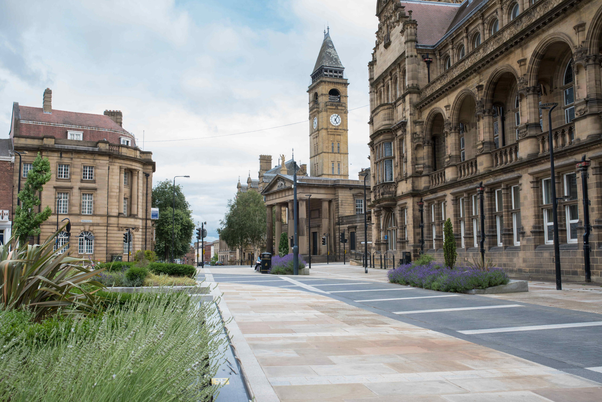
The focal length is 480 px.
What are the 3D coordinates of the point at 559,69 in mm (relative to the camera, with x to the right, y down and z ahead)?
(11735, -5972, 21766)

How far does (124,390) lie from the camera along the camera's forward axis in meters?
2.94

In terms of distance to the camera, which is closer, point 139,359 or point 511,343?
point 139,359

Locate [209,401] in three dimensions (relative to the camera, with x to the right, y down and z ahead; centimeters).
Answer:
(-71, 155, 371)

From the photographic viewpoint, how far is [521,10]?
23266 mm

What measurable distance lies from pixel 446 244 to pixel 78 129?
47.5 meters

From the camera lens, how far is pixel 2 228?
47.9m

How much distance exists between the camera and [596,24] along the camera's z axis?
18.1 m

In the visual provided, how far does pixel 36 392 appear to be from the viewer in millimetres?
2826

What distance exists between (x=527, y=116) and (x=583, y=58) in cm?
379

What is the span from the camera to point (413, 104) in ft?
110

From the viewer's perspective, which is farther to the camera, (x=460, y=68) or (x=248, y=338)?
(x=460, y=68)

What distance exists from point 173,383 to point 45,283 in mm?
4435

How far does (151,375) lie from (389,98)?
36884mm

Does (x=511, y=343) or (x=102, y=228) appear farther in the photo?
(x=102, y=228)

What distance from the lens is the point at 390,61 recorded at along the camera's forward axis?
37344 mm

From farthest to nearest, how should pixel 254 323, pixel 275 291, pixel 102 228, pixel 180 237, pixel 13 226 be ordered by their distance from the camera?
pixel 180 237 > pixel 102 228 > pixel 13 226 > pixel 275 291 > pixel 254 323

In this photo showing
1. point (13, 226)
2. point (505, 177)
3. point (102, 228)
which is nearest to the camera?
point (505, 177)

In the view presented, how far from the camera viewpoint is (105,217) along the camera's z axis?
5084 centimetres

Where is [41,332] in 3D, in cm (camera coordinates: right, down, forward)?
(-247, 125, 457)

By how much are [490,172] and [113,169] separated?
135 feet

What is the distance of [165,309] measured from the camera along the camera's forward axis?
6.27m

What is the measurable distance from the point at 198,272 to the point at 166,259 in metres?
36.5
